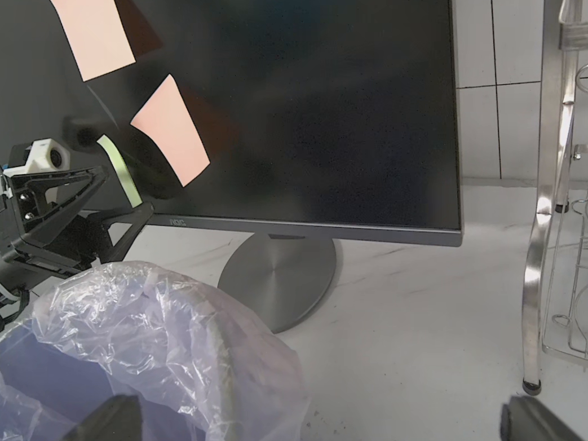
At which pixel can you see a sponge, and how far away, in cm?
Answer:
I can't see the sponge here.
Is there a green note in view?
Answer:
yes
